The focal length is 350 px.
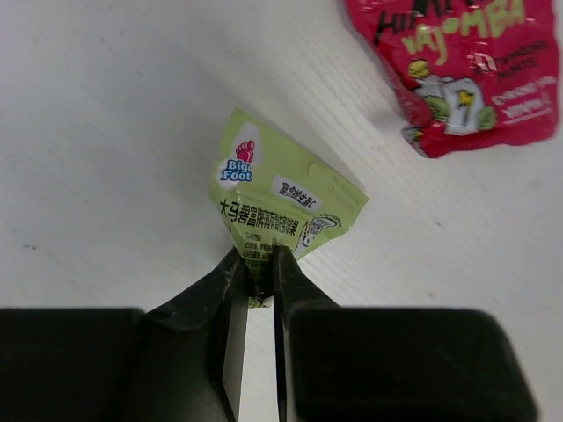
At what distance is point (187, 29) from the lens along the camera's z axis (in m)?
0.145

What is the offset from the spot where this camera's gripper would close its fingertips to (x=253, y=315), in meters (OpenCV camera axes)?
(-0.007, 0.043, 0.056)

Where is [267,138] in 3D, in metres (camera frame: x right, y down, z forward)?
(-0.003, -0.032, 0.145)

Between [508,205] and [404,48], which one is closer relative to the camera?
[404,48]

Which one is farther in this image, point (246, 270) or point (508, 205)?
point (508, 205)

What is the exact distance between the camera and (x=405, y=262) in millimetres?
196

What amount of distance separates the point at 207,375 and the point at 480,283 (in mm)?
197

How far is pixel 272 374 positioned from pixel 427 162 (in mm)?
162

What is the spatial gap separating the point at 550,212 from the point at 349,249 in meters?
0.112

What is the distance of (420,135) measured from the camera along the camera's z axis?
14.5 cm

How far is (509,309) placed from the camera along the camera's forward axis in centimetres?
21.2

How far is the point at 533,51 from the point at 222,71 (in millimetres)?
135

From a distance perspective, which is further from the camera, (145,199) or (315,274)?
(315,274)

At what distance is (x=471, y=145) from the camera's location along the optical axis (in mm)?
146

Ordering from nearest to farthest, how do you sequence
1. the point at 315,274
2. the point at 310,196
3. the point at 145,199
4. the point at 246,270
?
the point at 246,270, the point at 310,196, the point at 145,199, the point at 315,274

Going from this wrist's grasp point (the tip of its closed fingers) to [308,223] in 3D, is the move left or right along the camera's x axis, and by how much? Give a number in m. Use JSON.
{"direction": "right", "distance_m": 0.020}

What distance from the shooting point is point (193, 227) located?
0.595 ft

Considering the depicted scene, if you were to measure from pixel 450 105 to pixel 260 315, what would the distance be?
0.484 ft

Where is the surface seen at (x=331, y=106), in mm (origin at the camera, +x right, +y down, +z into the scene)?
(26, -50, 161)

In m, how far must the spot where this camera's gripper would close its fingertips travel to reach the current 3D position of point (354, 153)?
0.068

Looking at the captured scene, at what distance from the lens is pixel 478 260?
0.197 m

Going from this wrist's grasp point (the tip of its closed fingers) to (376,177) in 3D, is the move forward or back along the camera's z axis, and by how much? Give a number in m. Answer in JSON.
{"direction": "forward", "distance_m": 0.026}

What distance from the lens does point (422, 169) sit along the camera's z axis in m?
0.175

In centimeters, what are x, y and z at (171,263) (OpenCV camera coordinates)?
(-5.6, 2.7, 18.9)

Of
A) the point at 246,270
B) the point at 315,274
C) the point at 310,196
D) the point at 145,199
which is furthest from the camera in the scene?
the point at 315,274

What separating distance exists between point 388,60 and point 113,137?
128 mm

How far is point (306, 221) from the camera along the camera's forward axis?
150mm
